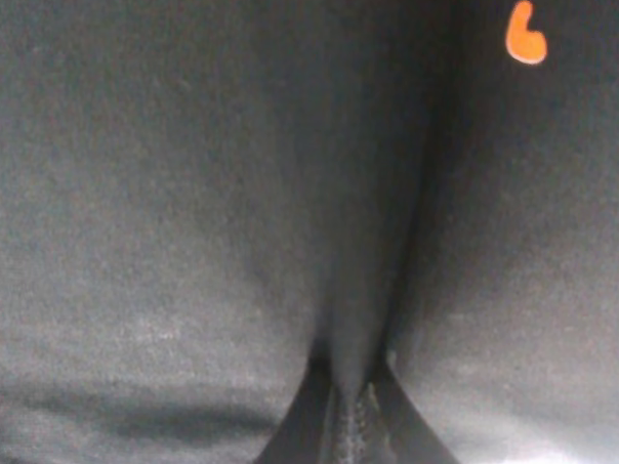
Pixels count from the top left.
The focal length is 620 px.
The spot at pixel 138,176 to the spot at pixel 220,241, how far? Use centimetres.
1.8 centimetres.
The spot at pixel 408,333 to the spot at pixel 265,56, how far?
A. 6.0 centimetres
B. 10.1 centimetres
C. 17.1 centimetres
A.
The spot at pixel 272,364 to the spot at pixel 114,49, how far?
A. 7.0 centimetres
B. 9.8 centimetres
A.
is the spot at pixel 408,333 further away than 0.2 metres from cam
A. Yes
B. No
B.
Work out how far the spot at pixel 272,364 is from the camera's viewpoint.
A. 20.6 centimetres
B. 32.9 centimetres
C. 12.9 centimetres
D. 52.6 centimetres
C.
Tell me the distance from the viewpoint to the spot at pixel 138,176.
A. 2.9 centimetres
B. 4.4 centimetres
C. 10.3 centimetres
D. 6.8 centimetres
C.
